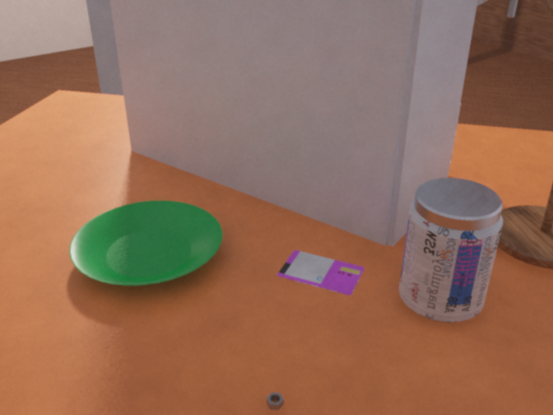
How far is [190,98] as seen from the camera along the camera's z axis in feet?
2.617

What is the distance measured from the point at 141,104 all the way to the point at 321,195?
0.325 meters

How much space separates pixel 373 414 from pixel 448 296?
0.466ft

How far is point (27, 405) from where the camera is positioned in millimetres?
493

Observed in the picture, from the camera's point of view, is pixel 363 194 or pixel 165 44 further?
pixel 165 44

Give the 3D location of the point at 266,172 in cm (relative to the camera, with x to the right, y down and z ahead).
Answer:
(-1.4, -4.6, 77.0)

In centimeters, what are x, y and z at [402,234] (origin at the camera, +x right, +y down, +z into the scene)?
(15.4, 3.3, 71.5)

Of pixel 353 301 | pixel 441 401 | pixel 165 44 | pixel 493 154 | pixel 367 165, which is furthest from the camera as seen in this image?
pixel 493 154

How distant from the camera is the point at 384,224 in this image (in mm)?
688

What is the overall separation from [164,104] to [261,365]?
447 millimetres

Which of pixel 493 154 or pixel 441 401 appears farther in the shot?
pixel 493 154

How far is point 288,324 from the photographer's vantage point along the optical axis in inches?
22.93

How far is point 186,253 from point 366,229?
219 millimetres

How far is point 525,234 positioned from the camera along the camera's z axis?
2.287 ft

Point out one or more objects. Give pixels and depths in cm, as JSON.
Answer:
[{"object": "nut", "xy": [272, 398], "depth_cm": 49.8}, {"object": "card", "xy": [322, 272], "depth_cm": 65.5}, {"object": "plate", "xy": [146, 242], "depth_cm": 70.0}, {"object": "jar", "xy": [450, 249], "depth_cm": 53.5}]

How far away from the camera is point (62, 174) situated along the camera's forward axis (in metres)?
0.861

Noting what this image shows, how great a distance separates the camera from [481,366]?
53.6cm

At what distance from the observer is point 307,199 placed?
0.746m
